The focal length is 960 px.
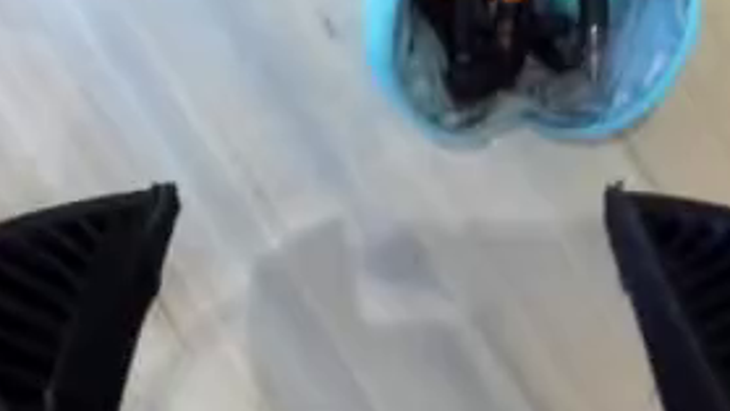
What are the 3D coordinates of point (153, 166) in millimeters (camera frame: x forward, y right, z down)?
(410, -90, -17)

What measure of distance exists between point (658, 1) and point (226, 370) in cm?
23.0

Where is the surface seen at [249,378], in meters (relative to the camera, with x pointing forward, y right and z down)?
(0.412, -0.048, 0.072)

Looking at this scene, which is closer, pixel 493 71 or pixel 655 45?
pixel 655 45

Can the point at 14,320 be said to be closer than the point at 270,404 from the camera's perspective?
Yes

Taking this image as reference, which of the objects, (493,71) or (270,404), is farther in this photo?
(270,404)

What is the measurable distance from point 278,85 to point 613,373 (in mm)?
184

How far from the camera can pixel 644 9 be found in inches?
13.07

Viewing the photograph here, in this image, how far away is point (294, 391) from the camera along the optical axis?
41.1 centimetres

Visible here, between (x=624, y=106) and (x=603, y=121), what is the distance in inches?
0.46

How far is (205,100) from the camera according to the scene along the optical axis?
0.406 meters

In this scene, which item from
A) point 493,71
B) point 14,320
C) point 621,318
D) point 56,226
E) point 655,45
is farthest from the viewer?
point 621,318

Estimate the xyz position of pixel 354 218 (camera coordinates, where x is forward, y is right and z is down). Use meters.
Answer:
(0.405, -0.004, 0.005)

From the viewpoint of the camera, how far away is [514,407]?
0.405m

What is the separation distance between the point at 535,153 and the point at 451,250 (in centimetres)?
5.3

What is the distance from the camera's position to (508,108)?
0.375 m

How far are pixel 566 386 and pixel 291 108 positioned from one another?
163 millimetres

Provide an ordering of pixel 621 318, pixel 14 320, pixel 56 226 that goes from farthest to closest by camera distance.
1. pixel 621 318
2. pixel 56 226
3. pixel 14 320

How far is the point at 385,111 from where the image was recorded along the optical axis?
401 millimetres

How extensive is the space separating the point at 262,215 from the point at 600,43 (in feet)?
0.511

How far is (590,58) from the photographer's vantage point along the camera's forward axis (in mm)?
359

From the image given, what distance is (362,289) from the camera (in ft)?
1.333

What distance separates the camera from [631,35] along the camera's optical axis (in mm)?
338
